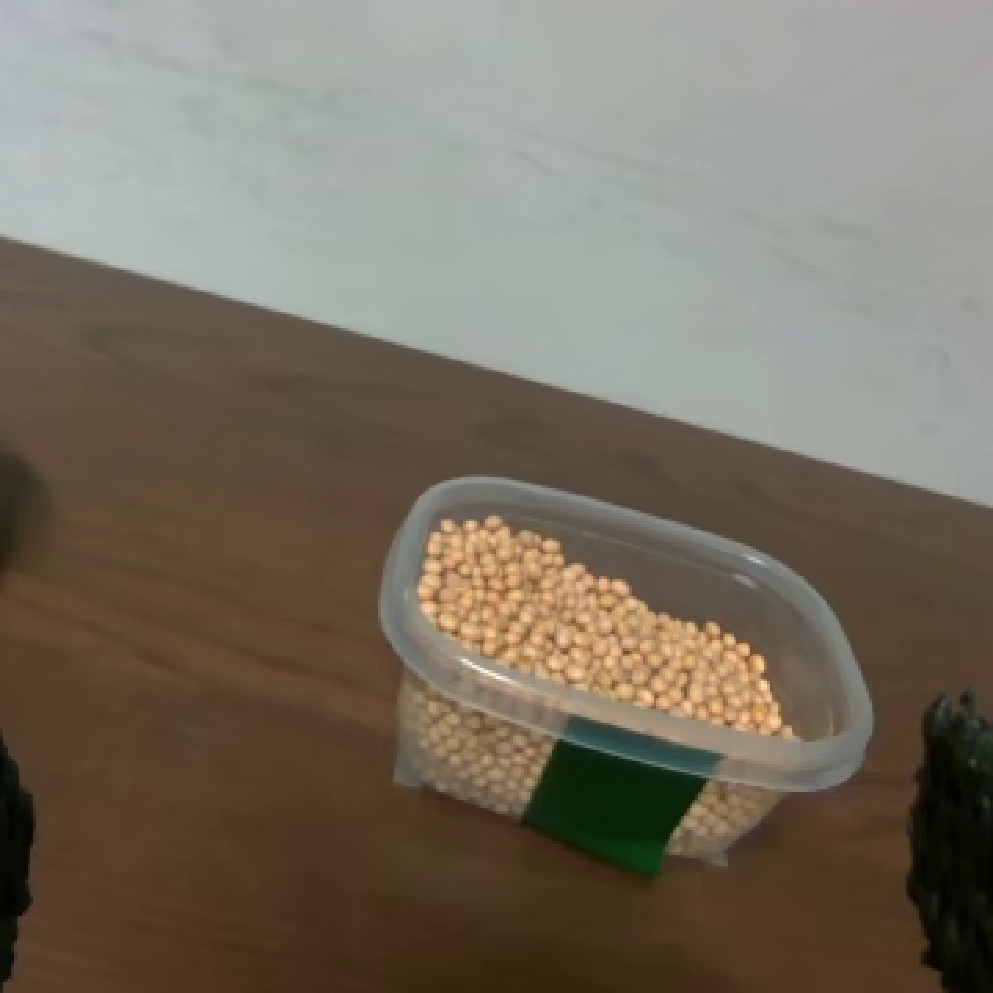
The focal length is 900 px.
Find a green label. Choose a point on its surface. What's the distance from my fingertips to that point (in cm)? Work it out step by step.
Where the fingertips would meet: pixel (453, 821), depth ≈ 9.5 cm
Green label: pixel (613, 801), depth ≈ 27.8 cm
Forward = object depth − fingertip depth = 27.8 − 9.5 = 18.3 cm
Right of the fingertips ≈ 4.9 cm
Down from the fingertips ≈ 6.1 cm
Straight-line distance = √(forward² + right² + down²) = √(18.3² + 4.9² + 6.1²) = 19.9 cm
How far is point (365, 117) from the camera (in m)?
0.546
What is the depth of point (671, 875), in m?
0.294
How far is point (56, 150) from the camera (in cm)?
57.4
